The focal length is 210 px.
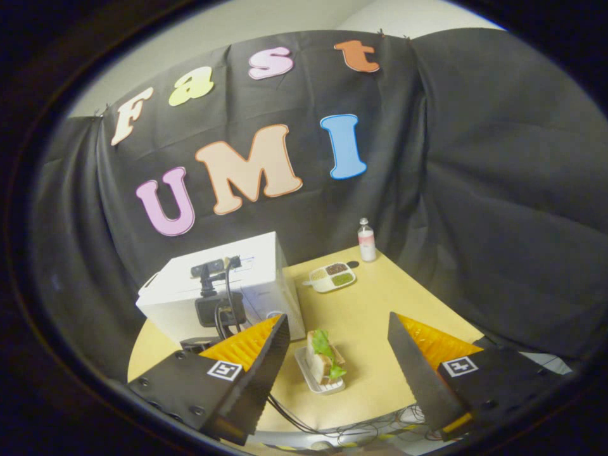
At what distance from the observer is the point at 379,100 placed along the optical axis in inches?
26.33

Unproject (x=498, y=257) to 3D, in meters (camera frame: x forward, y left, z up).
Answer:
(0.466, -0.690, -0.120)

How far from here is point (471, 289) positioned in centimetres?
61.1

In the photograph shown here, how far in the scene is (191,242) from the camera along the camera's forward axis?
77.3cm

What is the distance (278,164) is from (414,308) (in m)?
0.71

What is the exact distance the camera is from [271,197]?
77.3 centimetres

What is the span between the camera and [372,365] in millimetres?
322

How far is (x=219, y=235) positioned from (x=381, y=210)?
0.70 metres

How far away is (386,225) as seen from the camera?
0.86m

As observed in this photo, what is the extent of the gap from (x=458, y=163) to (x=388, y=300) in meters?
0.64

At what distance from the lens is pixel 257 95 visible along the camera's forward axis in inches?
24.50

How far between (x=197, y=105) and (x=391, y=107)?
0.82 metres

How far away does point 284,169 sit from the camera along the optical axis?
739mm

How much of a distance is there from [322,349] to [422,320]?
0.29 m

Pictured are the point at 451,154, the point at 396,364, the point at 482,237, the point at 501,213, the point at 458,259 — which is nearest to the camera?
the point at 396,364

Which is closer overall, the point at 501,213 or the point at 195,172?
the point at 501,213

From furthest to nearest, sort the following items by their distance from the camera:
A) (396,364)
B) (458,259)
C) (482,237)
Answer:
(458,259) > (482,237) > (396,364)

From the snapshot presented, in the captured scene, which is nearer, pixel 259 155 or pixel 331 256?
pixel 259 155

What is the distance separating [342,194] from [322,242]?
24.8 cm

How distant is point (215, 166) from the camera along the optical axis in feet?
2.28

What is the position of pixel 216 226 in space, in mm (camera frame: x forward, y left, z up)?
(776, 362, 9)

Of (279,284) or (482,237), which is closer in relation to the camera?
(279,284)

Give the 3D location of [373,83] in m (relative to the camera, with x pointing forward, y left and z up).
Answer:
(0.640, -0.273, 0.740)
